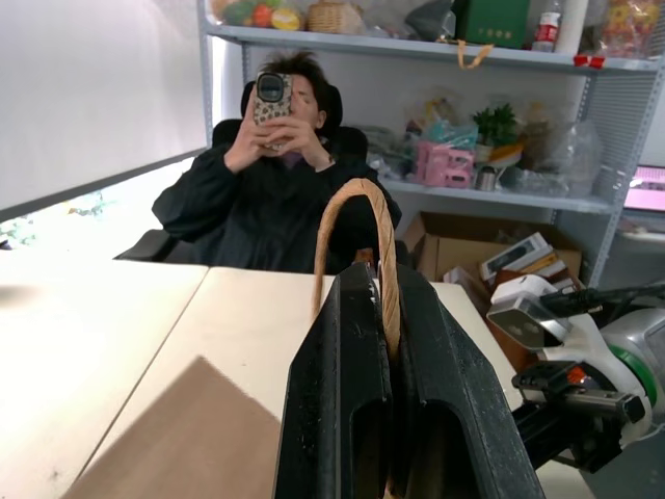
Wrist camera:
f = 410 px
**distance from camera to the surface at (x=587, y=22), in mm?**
1288

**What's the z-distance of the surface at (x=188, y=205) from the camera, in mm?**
920

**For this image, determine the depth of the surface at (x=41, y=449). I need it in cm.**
32.5

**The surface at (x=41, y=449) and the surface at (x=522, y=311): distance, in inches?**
14.9

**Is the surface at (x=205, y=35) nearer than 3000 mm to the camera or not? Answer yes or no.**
yes

